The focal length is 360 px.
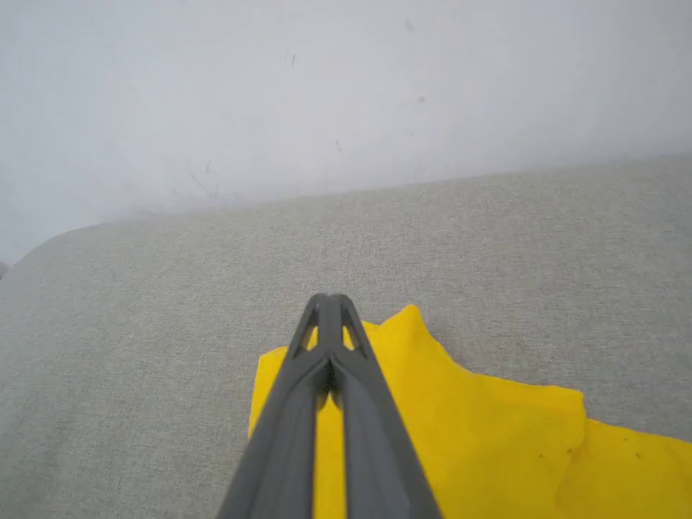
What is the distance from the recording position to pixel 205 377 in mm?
275

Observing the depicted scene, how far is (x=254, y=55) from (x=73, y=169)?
1.404ft

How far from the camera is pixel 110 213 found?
70.0 cm

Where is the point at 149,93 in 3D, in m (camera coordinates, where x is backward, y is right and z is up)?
(-0.492, -0.281, 0.238)

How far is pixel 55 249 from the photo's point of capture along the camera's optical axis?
20.13 inches

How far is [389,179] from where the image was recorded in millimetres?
561

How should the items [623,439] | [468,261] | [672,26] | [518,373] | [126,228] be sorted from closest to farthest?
[623,439] → [518,373] → [468,261] → [672,26] → [126,228]

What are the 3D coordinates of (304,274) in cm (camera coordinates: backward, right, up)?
(-33.2, -3.9, -1.4)

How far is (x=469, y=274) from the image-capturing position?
0.292m

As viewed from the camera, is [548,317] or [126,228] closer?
[548,317]

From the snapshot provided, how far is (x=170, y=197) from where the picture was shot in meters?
0.648

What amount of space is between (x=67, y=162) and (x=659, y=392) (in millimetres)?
829

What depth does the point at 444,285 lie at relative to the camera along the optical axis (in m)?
0.289

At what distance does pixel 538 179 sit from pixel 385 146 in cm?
22.1

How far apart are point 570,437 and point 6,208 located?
1023mm

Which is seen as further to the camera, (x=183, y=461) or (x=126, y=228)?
(x=126, y=228)

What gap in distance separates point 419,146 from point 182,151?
0.375m

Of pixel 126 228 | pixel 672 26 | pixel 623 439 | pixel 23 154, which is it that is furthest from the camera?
pixel 23 154

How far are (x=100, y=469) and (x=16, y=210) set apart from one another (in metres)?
0.763

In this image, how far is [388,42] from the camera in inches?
16.26

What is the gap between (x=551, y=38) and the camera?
39.4 cm

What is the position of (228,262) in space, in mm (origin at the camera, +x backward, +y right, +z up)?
(-371, -124, -3)
